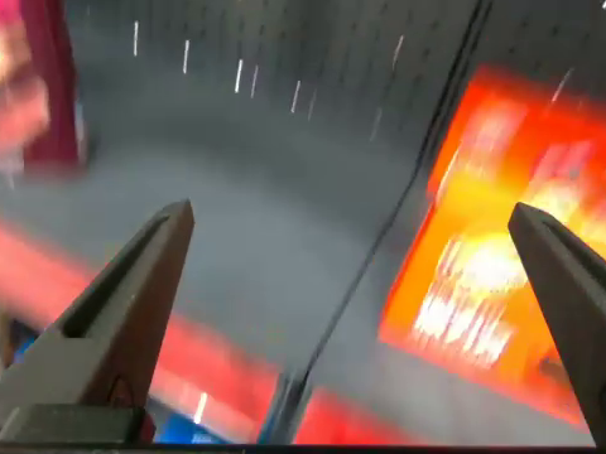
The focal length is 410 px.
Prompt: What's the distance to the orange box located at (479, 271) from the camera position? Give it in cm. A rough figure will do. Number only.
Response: 20

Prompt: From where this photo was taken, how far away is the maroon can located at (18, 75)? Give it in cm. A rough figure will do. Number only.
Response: 26

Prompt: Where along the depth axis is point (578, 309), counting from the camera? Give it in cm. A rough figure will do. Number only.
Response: 9

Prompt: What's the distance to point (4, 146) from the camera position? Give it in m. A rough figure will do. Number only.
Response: 0.29

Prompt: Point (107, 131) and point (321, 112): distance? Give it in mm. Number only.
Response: 198

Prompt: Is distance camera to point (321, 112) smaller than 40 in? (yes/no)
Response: Yes

